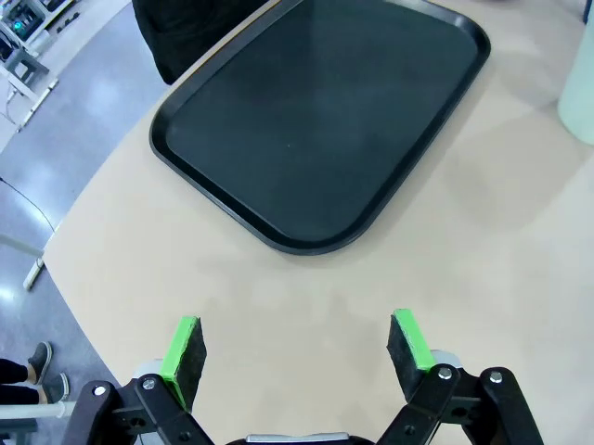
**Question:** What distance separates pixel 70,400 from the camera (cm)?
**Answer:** Depth: 116.1 centimeters.

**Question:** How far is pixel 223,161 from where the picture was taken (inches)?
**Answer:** The depth is 12.1 inches.

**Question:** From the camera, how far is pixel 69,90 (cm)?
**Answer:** Estimated at 203.5 centimeters.

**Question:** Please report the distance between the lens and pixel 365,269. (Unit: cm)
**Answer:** 24.9 centimeters or so.

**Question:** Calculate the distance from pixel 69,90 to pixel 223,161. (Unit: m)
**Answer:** Best guess: 2.636 meters.

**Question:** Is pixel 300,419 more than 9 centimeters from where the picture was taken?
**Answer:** Yes

